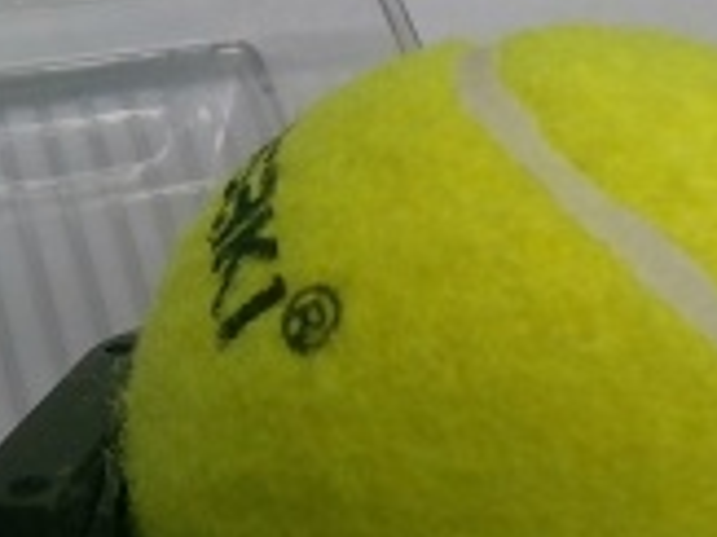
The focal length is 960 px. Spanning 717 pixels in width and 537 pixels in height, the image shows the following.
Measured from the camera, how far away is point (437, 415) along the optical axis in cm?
4.1

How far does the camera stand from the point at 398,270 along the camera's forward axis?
44 mm

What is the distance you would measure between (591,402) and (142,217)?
20.4 centimetres

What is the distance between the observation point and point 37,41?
253 mm

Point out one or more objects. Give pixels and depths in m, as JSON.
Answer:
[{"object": "ball", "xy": [574, 455], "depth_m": 0.039}, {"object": "tray", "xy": [46, 191], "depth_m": 0.233}]

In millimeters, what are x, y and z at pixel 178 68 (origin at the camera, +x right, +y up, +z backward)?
(-46, 51, -257)

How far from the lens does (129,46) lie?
0.258 meters

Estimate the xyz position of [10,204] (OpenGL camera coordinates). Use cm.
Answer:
(-8.0, 1.4, -23.0)

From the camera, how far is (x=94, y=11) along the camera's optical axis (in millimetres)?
261

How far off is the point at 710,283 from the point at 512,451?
0.037 ft

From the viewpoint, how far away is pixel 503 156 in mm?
45

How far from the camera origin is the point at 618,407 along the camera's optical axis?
0.040 meters

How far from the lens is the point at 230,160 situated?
0.246m

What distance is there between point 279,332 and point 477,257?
0.034 ft
